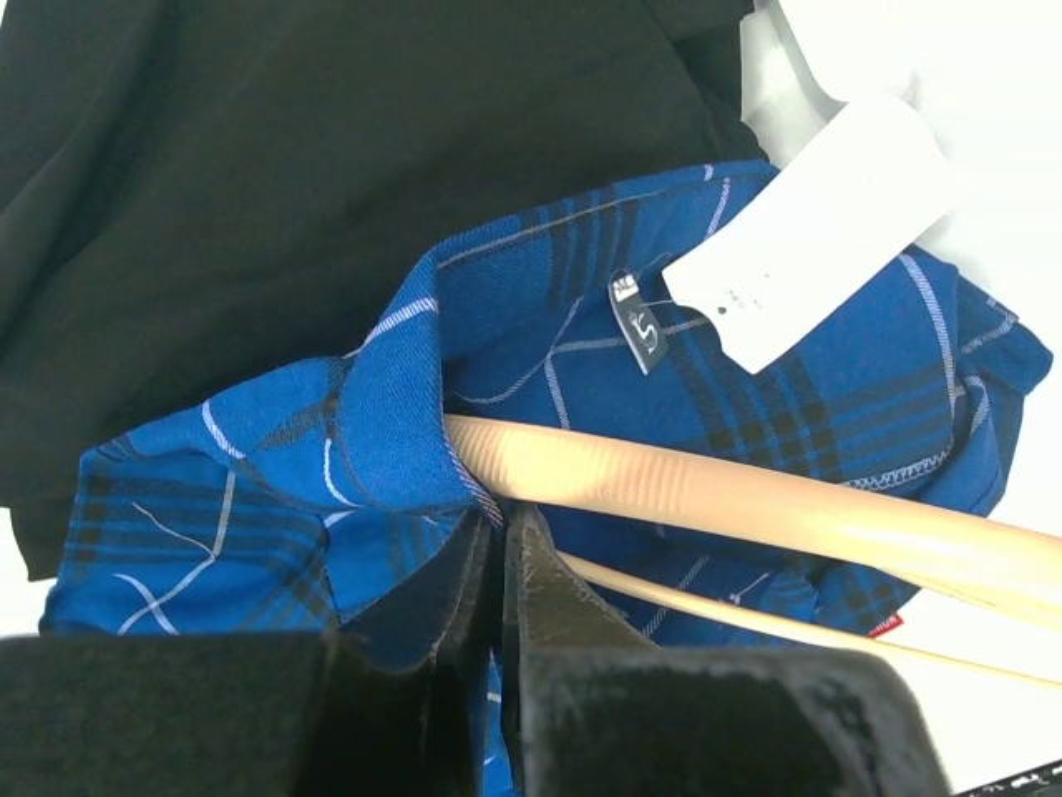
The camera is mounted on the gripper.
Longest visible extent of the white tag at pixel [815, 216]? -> 9.9 centimeters.
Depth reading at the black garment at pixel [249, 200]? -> 23.5 centimeters.
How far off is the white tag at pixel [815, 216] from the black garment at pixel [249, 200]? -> 20.3 centimeters.
